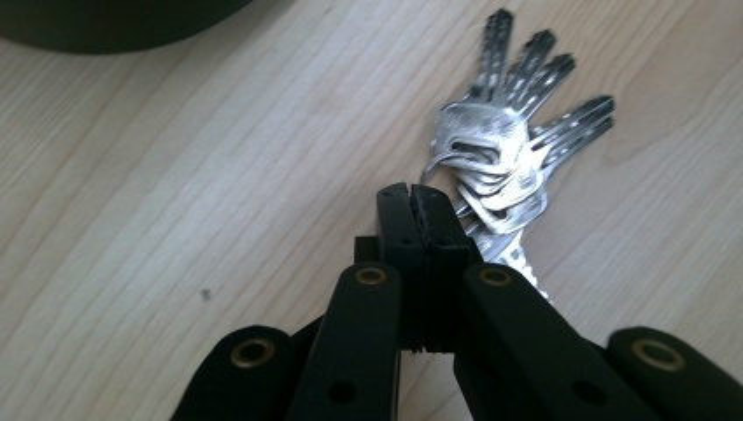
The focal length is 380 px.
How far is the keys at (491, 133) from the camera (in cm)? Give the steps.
Physical size ≈ 3.9 cm
Edge pixels: (440, 110), (559, 165)
Size in the image = √((559 - 440)² + (165 - 110)²) = 131 px
Depth = focal length · physical size / size in the image = 380 · 3.9 / 131 = 11.3 cm
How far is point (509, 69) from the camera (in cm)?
11.4
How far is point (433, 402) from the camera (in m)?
0.112
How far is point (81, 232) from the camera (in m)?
0.109
